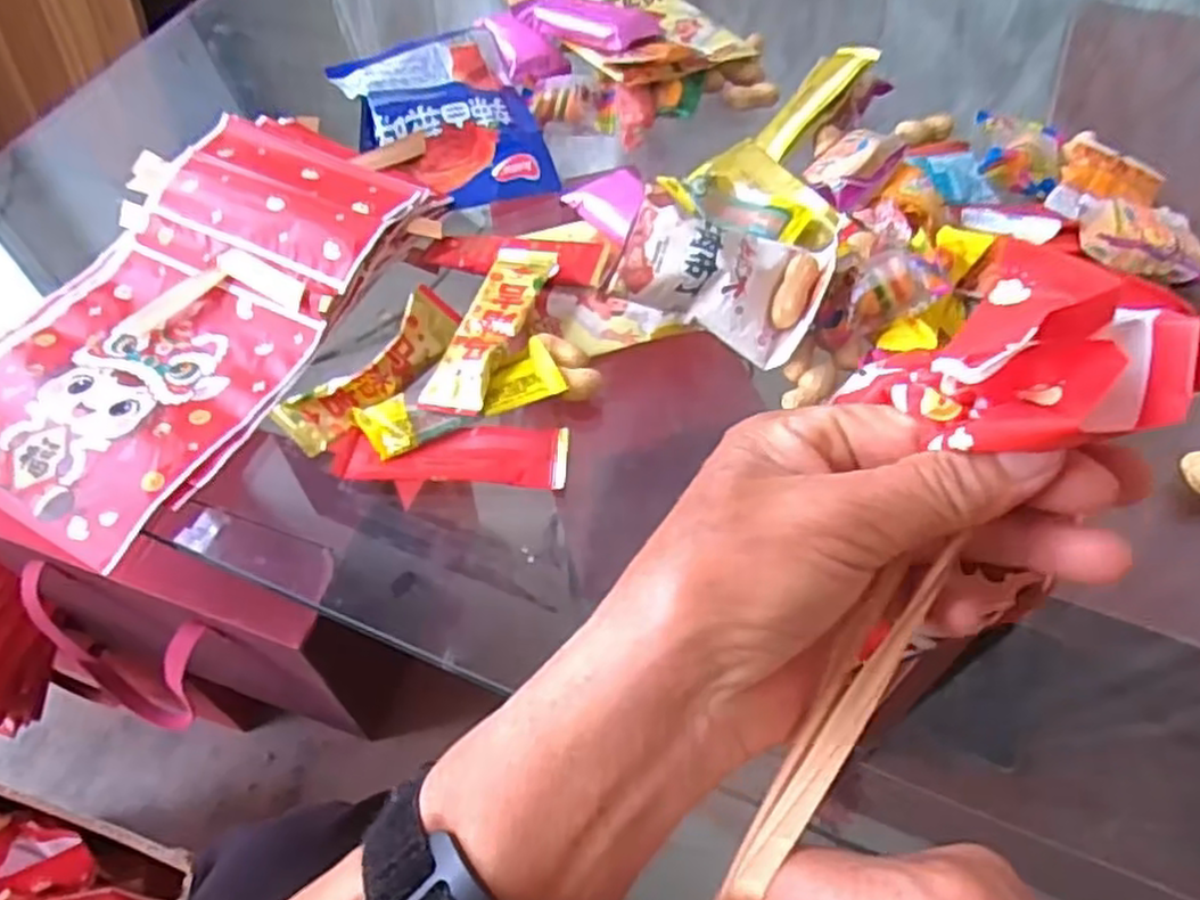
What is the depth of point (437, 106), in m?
0.507
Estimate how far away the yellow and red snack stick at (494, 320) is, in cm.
41.7
